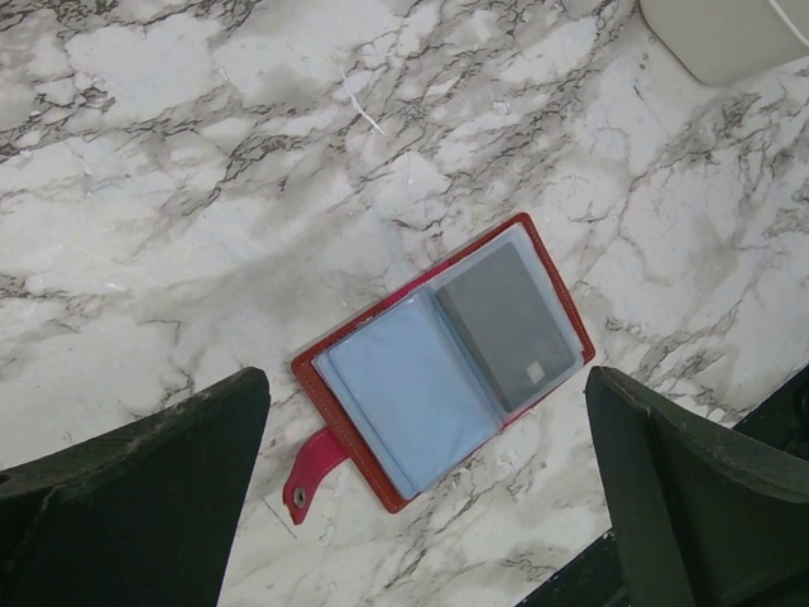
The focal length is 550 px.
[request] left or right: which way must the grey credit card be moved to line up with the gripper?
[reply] Left
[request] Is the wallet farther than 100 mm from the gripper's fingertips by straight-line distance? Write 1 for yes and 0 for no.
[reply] 1
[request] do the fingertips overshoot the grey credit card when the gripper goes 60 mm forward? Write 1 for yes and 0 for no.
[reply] 0
